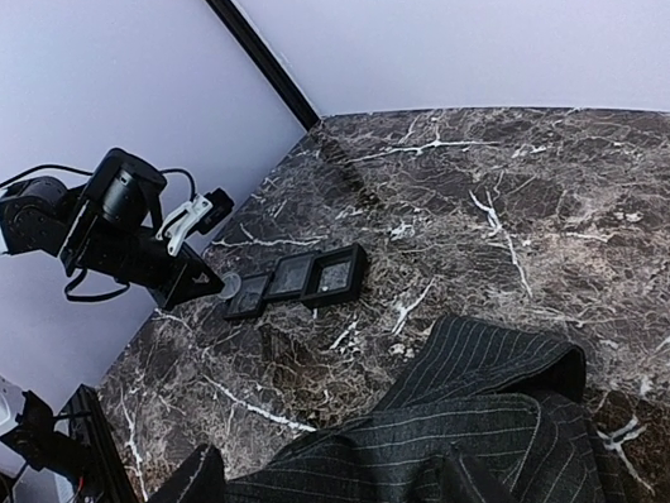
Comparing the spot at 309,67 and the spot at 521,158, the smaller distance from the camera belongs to the spot at 521,158.
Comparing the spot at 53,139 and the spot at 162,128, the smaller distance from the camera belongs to the spot at 53,139.
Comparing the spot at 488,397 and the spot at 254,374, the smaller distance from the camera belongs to the spot at 488,397.
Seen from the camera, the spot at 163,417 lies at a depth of fifty-two centimetres.
